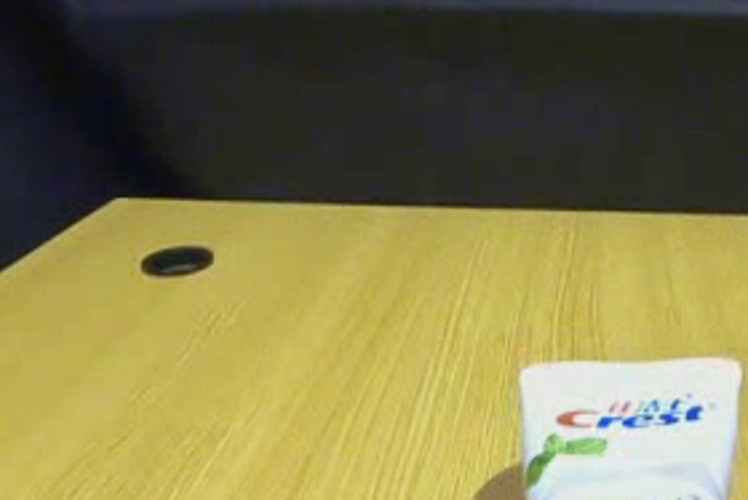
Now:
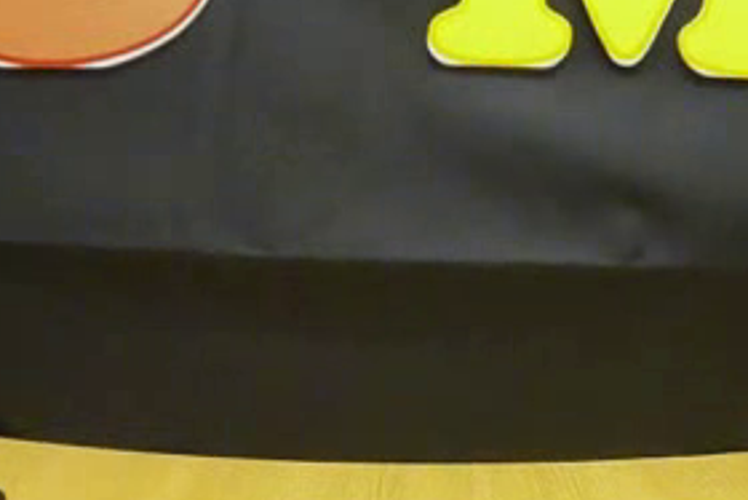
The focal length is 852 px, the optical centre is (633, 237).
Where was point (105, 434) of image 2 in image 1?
[314, 189]
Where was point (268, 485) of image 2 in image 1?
[472, 231]
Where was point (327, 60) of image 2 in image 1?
out of view
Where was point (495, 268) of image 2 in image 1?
[699, 27]
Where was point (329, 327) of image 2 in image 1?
[536, 81]
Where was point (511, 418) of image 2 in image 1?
[708, 173]
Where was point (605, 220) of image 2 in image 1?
out of view
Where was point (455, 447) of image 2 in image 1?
[652, 199]
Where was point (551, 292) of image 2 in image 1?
out of view
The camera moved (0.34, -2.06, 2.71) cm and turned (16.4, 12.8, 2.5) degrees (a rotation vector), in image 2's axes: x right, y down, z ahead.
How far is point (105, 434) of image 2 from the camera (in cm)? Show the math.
Same point in image 1: (314, 189)
Lens distortion: too large to triangulate
Depth ≈ 53.1 cm
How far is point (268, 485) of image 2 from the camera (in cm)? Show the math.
Same point in image 1: (472, 231)
Lens distortion: too large to triangulate
Depth ≈ 52.4 cm
